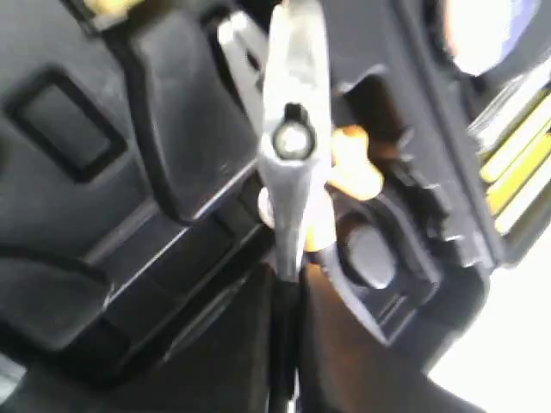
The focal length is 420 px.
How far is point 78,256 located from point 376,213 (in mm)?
117

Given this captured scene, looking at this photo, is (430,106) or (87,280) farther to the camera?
(430,106)

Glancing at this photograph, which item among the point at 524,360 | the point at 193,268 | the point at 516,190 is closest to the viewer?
the point at 193,268

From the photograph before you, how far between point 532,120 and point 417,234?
0.350 ft

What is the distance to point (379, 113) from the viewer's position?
0.156m

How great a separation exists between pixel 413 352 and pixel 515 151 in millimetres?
120

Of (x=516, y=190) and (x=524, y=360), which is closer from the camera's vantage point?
(x=516, y=190)

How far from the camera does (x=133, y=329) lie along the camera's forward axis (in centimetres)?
14.2

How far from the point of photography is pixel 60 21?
0.338 feet

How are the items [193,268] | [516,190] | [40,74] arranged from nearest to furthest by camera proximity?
1. [40,74]
2. [193,268]
3. [516,190]

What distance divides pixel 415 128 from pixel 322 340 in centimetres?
10.3

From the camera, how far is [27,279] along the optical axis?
108mm

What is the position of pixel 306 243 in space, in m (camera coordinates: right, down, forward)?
(0.012, 0.021, 0.158)

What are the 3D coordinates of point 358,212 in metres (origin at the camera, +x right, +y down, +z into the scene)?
(0.035, 0.010, 0.179)

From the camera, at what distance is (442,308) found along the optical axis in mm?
220

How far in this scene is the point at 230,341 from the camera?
0.076m

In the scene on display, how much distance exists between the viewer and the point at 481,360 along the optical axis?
286 millimetres

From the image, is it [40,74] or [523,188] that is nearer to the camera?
[40,74]

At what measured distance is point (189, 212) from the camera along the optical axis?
0.398ft

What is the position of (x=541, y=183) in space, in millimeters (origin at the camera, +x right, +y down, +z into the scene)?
(156, -3, 250)

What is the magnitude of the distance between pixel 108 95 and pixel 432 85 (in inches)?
4.35

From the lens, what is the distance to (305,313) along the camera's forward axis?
0.088 m

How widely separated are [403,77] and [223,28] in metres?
0.065
